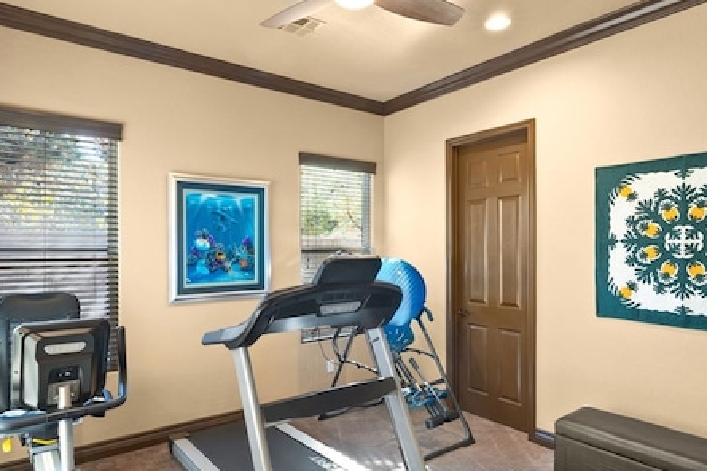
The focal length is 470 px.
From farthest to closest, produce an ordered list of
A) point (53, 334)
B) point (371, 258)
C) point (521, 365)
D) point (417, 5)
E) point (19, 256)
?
1. point (521, 365)
2. point (19, 256)
3. point (417, 5)
4. point (371, 258)
5. point (53, 334)

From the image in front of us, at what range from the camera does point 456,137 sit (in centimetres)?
430

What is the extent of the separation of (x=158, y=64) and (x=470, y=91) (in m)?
2.56

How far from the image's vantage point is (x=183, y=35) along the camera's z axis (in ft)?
11.5

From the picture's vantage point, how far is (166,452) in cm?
344

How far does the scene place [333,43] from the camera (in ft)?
11.9

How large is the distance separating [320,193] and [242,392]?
2.80 m

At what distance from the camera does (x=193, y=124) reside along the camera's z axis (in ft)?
12.7

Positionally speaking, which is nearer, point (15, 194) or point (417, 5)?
point (417, 5)

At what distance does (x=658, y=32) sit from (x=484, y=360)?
2716mm

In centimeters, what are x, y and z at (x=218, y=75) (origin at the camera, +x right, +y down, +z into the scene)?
(-111, -131, 399)

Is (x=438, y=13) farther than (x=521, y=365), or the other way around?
(x=521, y=365)

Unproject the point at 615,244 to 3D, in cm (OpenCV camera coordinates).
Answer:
(175, 6, 315)

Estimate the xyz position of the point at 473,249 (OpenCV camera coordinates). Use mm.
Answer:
(1083, 127, 4257)

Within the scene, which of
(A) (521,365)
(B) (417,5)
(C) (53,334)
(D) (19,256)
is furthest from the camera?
(A) (521,365)

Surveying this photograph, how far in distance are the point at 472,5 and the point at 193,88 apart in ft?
7.24

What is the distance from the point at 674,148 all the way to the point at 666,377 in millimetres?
1406

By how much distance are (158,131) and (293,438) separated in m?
2.55

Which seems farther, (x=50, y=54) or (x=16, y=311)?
(x=50, y=54)

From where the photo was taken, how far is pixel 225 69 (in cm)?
398

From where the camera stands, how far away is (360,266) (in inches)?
85.6

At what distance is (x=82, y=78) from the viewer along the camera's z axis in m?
3.38

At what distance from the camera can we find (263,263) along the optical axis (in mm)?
4185
